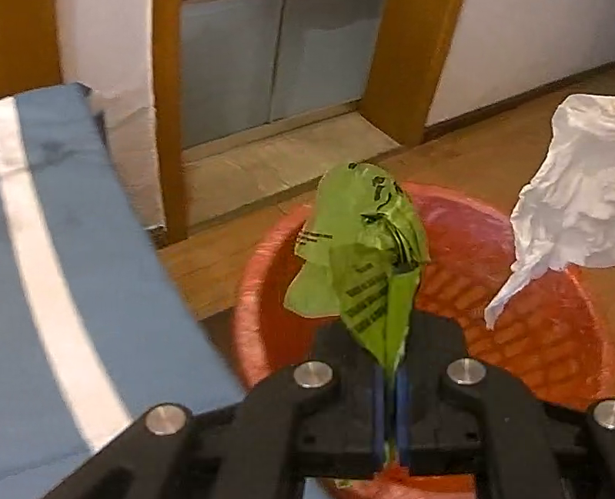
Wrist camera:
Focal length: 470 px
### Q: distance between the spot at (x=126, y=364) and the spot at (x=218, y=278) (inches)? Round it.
40in

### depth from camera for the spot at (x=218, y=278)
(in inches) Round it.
49in

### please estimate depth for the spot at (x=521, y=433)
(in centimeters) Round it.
7cm

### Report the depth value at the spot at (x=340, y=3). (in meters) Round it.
1.44m

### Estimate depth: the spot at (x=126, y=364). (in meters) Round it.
0.26m

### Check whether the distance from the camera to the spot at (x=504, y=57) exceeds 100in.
no

